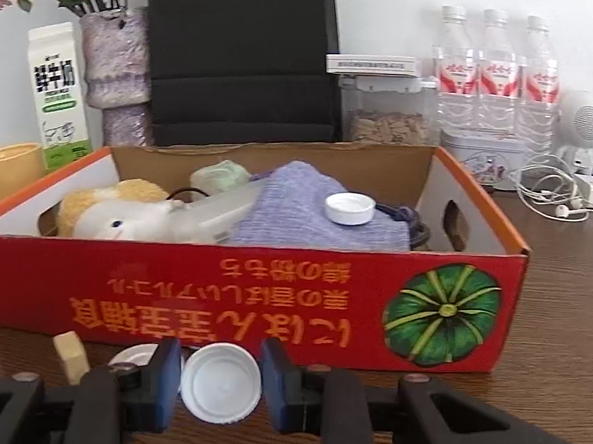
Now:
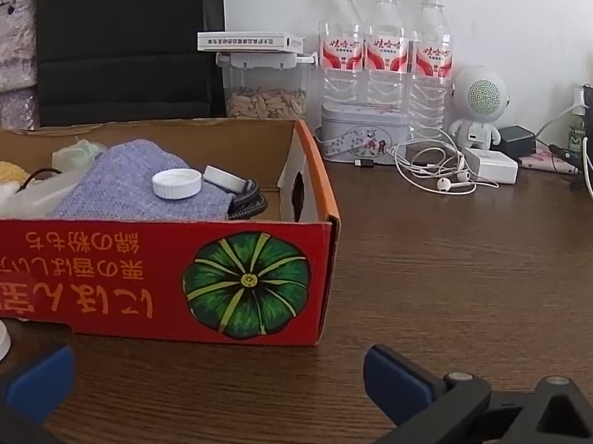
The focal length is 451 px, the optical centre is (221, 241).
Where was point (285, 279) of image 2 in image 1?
[479, 308]
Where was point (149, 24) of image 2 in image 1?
[270, 44]
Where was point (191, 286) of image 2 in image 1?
[393, 316]
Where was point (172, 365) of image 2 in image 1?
hidden
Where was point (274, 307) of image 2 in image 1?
[464, 336]
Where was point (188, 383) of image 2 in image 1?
hidden
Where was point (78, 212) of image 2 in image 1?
[267, 238]
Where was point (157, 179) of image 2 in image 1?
[332, 204]
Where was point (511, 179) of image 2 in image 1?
out of view
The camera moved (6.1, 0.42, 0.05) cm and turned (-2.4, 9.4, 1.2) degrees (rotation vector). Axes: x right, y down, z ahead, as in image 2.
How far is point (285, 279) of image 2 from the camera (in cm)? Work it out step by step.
Same point in image 1: (479, 308)
Lens distortion: too large to triangulate
Depth ~ 20.3 cm
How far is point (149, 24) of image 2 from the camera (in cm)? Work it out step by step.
Same point in image 1: (270, 44)
Lens distortion: too large to triangulate
Depth ~ 51.0 cm
